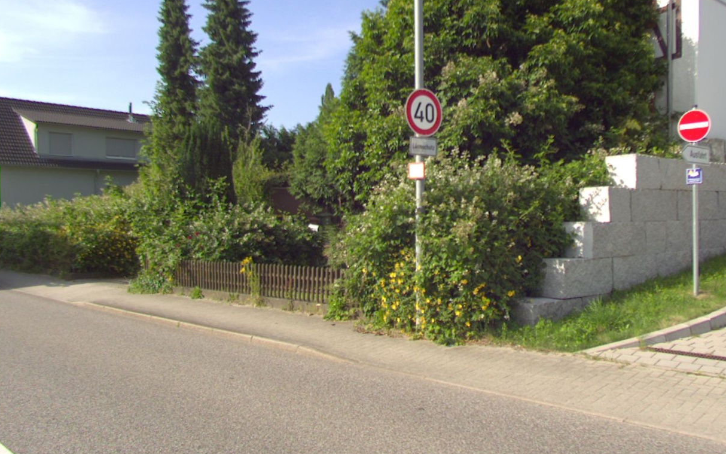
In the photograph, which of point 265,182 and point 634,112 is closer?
point 634,112

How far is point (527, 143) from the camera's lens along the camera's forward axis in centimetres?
1117

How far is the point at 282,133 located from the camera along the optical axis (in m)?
32.6

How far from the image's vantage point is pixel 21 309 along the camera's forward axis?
41.4 ft

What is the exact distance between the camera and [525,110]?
34.6ft

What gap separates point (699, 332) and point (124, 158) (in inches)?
1492

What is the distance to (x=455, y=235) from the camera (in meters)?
7.43

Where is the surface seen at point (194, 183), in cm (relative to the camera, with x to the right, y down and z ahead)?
(-574, -145, 2074)

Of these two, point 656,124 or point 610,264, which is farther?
point 656,124

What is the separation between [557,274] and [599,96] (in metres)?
5.14

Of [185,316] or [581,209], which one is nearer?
[581,209]

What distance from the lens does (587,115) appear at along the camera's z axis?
1208cm

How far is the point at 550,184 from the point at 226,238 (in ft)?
26.1

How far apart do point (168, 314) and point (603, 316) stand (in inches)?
277

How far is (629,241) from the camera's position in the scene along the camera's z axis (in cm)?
863

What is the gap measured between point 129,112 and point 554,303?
4045 cm

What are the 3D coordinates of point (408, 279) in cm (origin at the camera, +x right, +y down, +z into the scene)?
(60, 67, 779)

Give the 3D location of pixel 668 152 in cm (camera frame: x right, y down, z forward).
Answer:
(603, -143, 1143)

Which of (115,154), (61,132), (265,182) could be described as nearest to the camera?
(265,182)

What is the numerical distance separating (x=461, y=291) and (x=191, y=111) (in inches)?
1065

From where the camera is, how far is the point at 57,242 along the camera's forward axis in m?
18.4

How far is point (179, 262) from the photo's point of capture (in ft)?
42.0

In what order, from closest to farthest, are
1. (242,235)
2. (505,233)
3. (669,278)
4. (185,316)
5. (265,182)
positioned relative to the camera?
(505,233)
(669,278)
(185,316)
(242,235)
(265,182)
